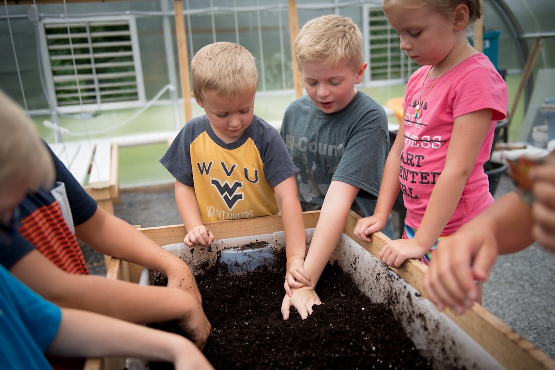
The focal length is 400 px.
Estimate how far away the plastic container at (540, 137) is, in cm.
369.1
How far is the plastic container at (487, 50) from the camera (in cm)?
317.2
